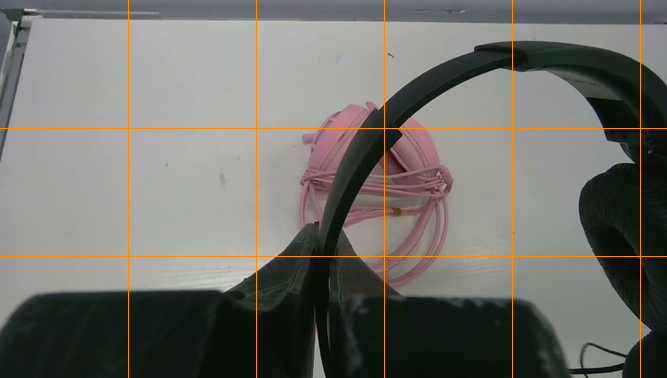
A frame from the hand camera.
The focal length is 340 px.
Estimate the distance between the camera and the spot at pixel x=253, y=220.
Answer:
approx. 42.9 centimetres
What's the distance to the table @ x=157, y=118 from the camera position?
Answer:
approx. 45.9 centimetres
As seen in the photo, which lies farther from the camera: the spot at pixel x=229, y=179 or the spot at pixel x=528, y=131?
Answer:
the spot at pixel x=528, y=131
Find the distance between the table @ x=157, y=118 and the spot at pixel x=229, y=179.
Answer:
approx. 13.4 centimetres
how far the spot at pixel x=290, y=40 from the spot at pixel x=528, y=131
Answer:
approx. 39.9 centimetres
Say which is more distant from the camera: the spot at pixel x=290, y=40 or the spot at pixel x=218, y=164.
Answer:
the spot at pixel x=290, y=40
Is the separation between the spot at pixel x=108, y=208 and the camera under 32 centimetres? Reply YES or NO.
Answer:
NO
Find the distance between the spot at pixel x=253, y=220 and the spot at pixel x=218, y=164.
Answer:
approx. 9.1 centimetres
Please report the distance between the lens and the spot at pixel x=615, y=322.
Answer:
approx. 44.2 centimetres
